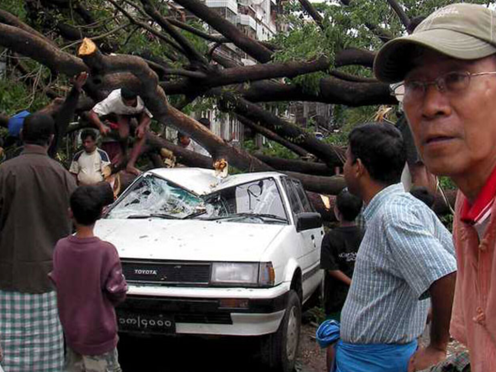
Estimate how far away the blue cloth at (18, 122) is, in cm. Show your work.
Edge pixels: (24, 110), (12, 136)
True span ≈ 24.8 cm
Span in pixels = √((24 − 12)² + (136 − 110)²) = 29 px
Focal length ≈ 650 px
Depth = focal length × true span / span in pixels = 650 × 24.8 / 29 = 555.9 cm
